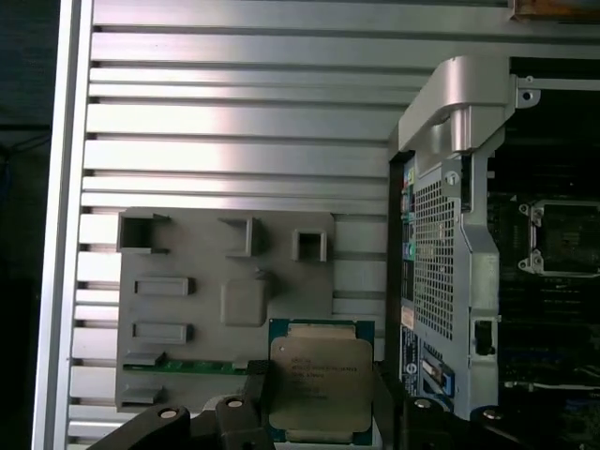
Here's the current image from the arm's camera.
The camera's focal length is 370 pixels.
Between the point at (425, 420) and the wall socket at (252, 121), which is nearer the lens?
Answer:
not in the image
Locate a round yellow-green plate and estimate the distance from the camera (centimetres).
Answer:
not in this picture
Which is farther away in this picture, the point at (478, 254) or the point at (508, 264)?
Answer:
the point at (508, 264)
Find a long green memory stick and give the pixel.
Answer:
(198, 367)
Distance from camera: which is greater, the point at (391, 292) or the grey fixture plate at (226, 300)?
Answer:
the point at (391, 292)
